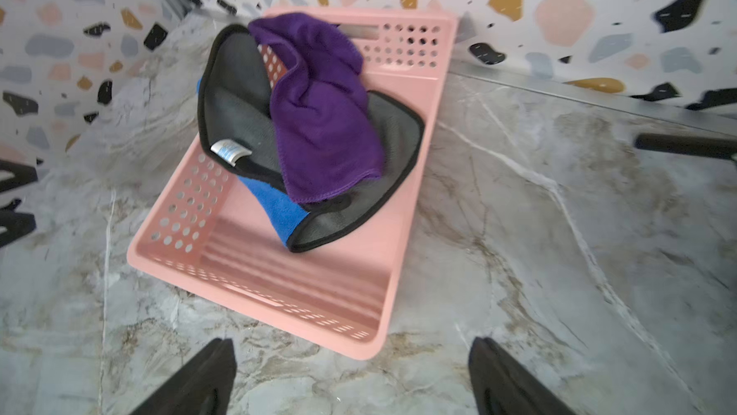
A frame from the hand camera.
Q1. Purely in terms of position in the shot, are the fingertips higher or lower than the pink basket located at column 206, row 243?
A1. lower

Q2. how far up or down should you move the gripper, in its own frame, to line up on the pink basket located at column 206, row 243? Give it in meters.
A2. 0.120 meters down

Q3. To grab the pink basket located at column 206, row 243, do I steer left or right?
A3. left

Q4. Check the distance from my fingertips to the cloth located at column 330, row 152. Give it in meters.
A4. 0.249 meters

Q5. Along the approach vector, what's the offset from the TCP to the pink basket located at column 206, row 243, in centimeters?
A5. 22.0 centimeters

